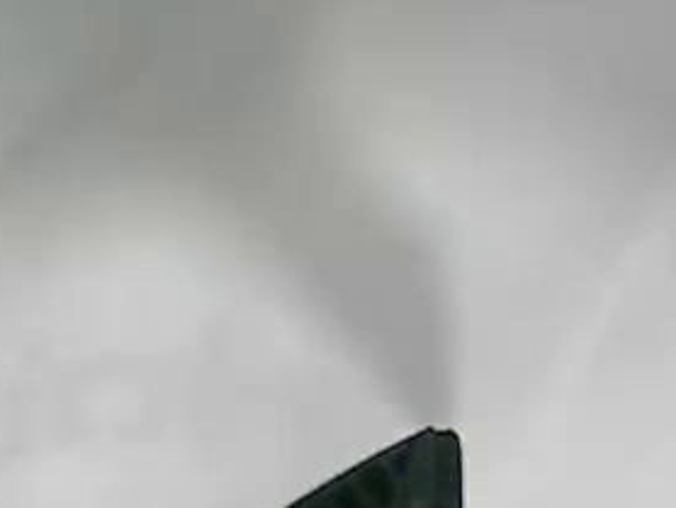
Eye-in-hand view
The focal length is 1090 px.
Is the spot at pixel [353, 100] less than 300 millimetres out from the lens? yes
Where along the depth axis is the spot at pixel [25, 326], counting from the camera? 144 millimetres
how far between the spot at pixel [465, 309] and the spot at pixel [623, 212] 24 millimetres
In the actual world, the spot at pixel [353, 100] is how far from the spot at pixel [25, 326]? 50 millimetres
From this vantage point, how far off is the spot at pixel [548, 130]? 135 millimetres
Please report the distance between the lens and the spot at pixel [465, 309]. 139 millimetres
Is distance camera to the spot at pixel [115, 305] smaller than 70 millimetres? no
